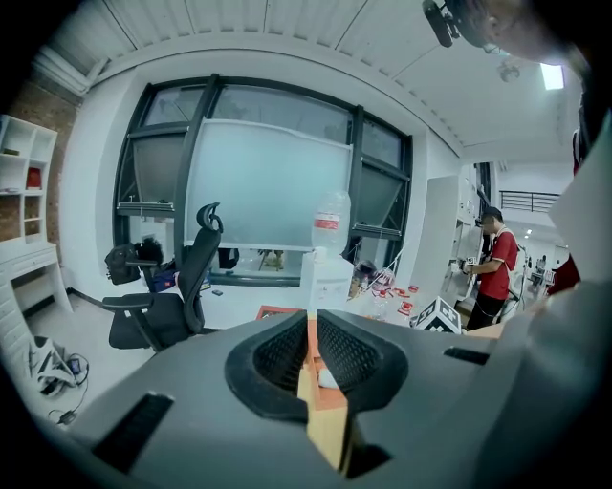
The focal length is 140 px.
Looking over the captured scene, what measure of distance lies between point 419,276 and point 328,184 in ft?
5.083

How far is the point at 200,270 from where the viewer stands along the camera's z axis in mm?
643

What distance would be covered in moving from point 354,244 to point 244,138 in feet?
6.398

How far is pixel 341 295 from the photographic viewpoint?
39.36 inches

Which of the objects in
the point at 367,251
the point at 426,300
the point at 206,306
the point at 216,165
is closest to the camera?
the point at 206,306

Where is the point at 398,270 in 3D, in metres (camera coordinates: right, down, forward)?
(1.256, 0.396, 1.794)

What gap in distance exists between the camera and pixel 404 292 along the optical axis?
1.354 meters

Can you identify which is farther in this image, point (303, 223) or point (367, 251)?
point (367, 251)

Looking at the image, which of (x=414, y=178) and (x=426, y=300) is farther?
(x=414, y=178)

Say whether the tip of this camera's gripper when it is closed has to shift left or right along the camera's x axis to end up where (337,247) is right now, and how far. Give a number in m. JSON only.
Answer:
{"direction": "right", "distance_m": 0.192}

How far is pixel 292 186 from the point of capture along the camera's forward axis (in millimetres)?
1373

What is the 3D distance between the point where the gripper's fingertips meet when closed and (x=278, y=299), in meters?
1.264

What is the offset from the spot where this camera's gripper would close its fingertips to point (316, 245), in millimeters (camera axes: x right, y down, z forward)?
(59, -28, 887)

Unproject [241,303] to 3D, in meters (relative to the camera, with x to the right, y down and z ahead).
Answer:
(-0.547, 0.509, 1.091)

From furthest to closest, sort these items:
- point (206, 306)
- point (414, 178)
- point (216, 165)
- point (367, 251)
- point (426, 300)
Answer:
point (367, 251), point (414, 178), point (426, 300), point (216, 165), point (206, 306)

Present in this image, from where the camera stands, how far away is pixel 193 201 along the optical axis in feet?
3.708

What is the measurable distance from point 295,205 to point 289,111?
1054 mm

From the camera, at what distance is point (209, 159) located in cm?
109.6

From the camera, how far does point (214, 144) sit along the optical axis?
107.7 centimetres

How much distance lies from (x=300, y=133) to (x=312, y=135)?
126 millimetres

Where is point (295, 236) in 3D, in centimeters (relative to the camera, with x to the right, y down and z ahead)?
(-12.7, -6.0, 148.4)

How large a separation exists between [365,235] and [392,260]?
69.7 cm

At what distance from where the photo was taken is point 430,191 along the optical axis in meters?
1.388

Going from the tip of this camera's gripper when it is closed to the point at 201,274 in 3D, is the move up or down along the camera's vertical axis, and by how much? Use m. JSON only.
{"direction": "down", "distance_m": 0.114}

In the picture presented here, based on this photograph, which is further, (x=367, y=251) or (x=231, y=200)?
(x=367, y=251)

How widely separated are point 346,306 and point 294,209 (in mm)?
1066

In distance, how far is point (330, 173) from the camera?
1.453 meters
